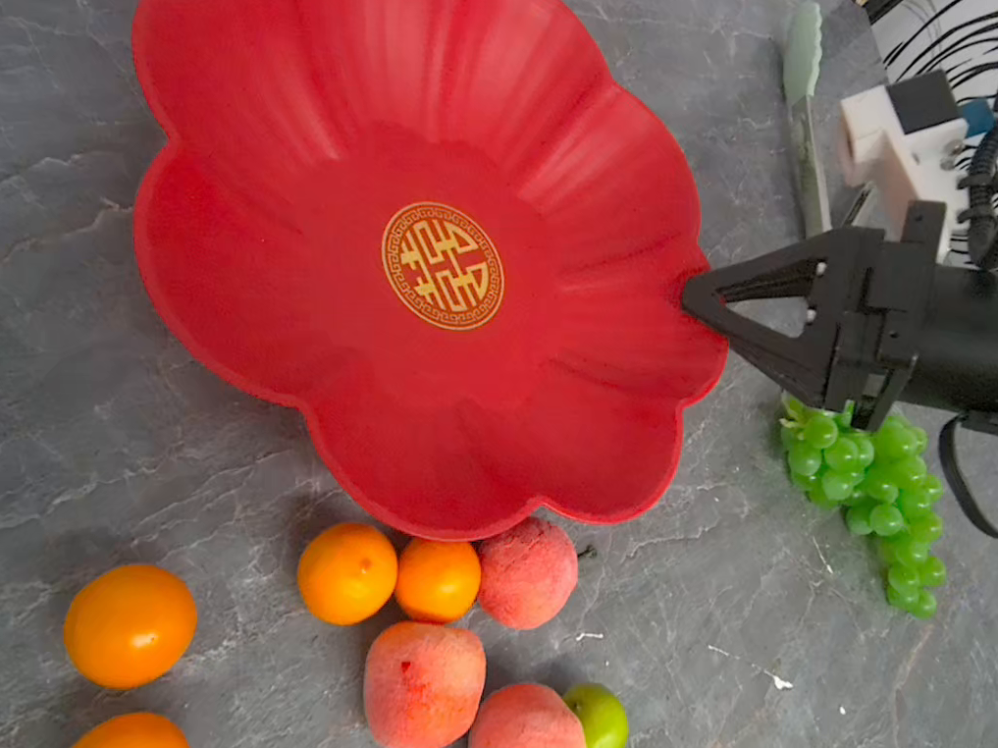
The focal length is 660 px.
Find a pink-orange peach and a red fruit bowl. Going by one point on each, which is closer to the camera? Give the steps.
Pink-orange peach: at (421, 659), depth ~ 22.0 cm
Red fruit bowl: at (421, 205), depth ~ 30.2 cm
Comparison: 22.0 < 30.2
Answer: pink-orange peach
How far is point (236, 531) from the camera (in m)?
0.229
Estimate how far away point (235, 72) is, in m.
0.236
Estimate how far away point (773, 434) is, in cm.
42.1
